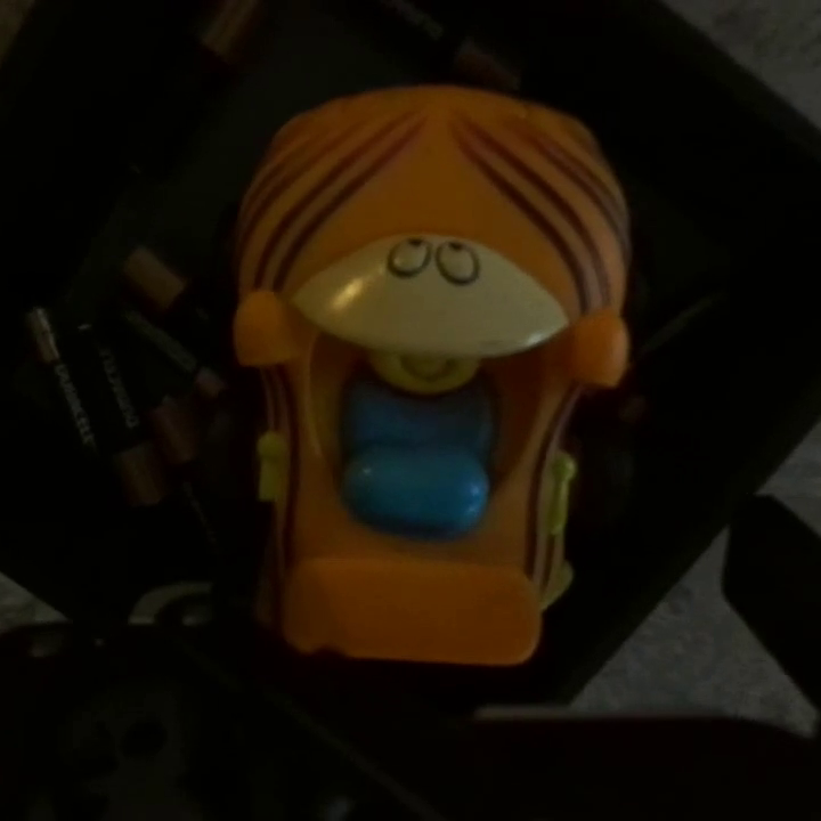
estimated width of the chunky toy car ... 3 inches
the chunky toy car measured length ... 4 inches
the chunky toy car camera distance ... 6 inches
